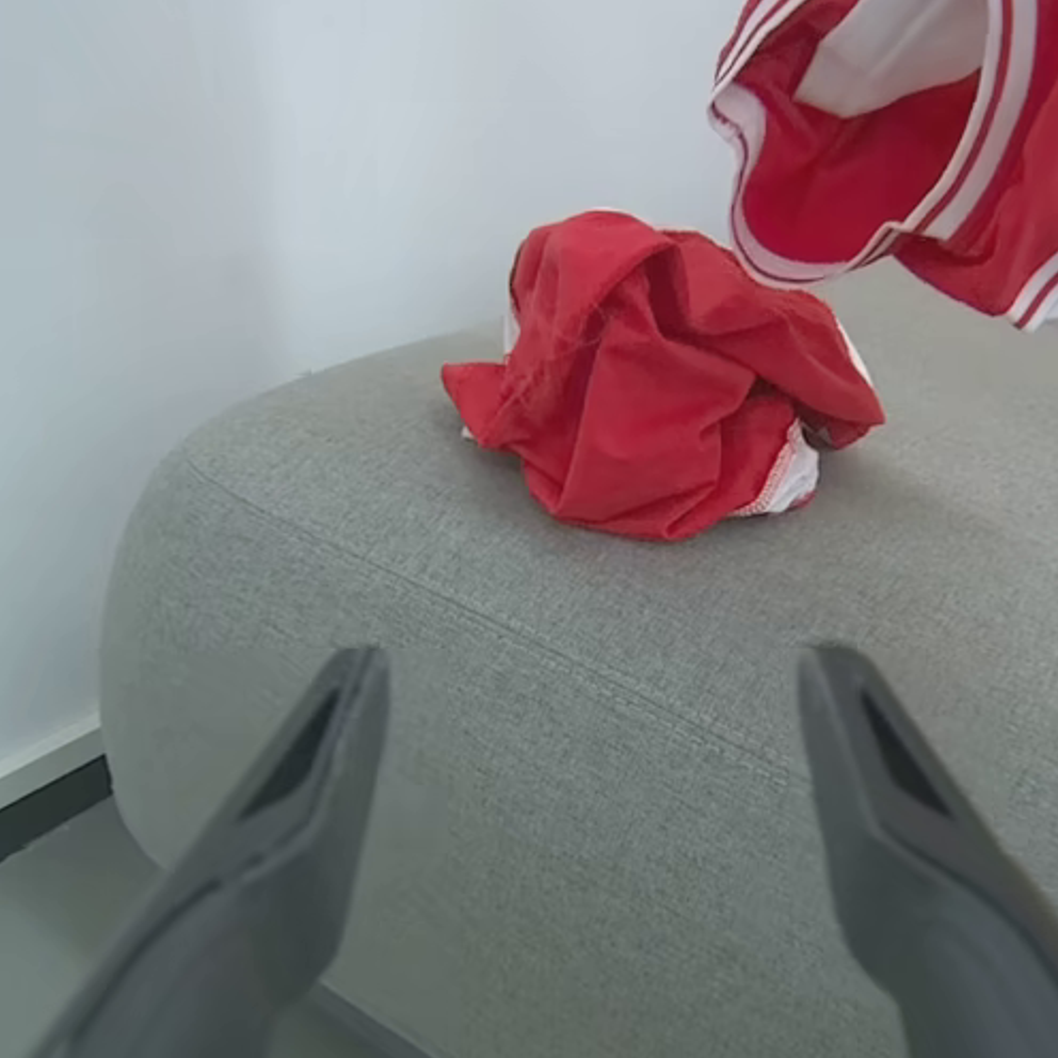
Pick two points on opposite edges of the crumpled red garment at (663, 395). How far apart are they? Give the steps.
True size ≈ 12.4 cm
Opposite edges: (583, 525), (744, 266)
Size in pixels = √((744 − 583)² + (525 − 266)²) = 305 px
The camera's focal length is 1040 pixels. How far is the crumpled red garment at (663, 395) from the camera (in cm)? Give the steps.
Depth = focal length × true size / size in pixels = 1040 × 12.4 / 305 = 42.3 cm
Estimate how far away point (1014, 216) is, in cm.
35.2
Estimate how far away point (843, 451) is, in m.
0.519
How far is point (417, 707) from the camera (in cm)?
41.9
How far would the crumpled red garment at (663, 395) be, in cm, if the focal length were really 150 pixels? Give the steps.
Depth = focal length × true size / size in pixels = 150 × 12.4 / 305 = 6.1 cm
